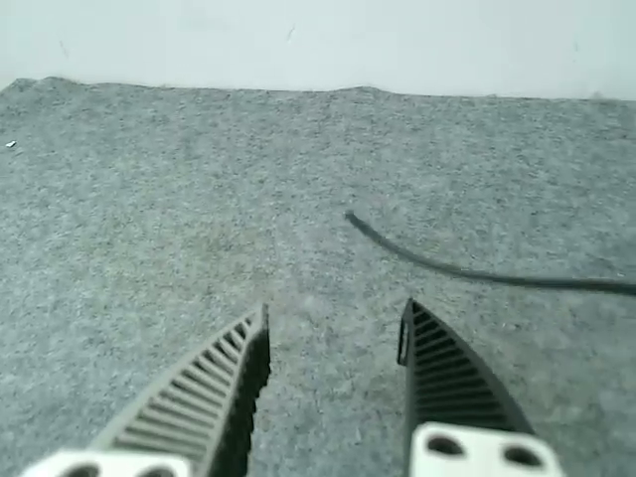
1. Say which is nearer to the lens: the surface at [137, 168] or the surface at [391, 397]. Tell me briefly.
The surface at [391, 397], it seems.
2. Need to know if the surface at [601, 81] is further from the camera than the surface at [66, 24]. Reply YES or NO.
NO
3. How far away from the viewer does the surface at [220, 301] sit in centimeters? Tell me briefly.
Around 25.4 cm.
4. Would you say the surface at [539, 420] or the surface at [515, 146] is farther from the camera? Answer in a sentence.
The surface at [515, 146] is further away.
